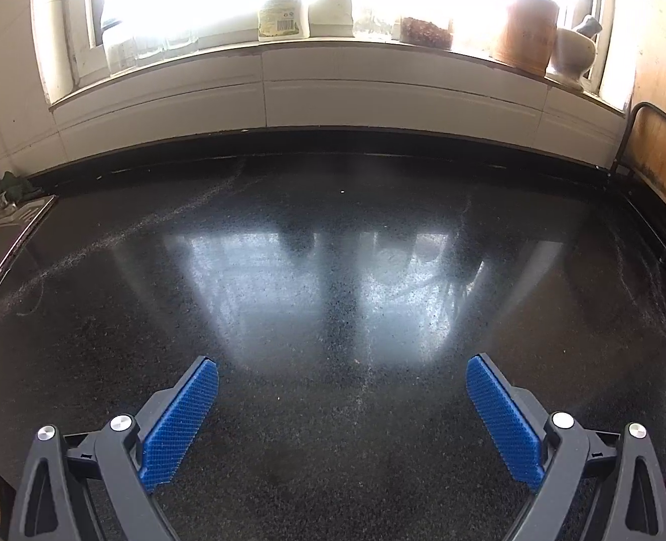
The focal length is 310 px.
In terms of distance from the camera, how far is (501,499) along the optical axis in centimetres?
14.0

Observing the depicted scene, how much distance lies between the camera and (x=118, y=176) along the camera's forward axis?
432 mm

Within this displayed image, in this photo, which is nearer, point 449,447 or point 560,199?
point 449,447

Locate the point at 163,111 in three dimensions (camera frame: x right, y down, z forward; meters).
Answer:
(-0.273, -0.254, 0.392)

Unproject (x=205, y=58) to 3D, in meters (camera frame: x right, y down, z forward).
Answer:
(-0.185, -0.305, 0.339)

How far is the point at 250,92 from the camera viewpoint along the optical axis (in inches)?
15.20

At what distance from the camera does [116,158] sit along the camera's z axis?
42.9cm

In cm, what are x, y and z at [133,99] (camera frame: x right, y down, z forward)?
(-32.7, -27.9, 36.7)

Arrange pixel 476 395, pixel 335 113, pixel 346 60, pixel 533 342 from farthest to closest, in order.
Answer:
pixel 335 113
pixel 346 60
pixel 533 342
pixel 476 395

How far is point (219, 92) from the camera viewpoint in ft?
1.25

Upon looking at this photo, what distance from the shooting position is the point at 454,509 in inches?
5.55

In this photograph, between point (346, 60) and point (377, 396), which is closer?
point (377, 396)

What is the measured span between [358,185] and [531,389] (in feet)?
0.99

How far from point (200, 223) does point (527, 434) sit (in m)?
0.35

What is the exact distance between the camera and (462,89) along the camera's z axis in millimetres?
371

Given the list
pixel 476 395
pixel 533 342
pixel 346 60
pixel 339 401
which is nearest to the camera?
pixel 476 395

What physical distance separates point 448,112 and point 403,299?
0.32 meters

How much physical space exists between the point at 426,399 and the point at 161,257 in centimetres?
28.5

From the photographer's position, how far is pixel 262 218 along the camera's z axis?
334mm

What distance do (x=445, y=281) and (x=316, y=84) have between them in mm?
321

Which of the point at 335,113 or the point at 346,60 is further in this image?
the point at 335,113

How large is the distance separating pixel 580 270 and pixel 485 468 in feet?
0.88

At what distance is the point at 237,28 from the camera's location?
36.3 centimetres
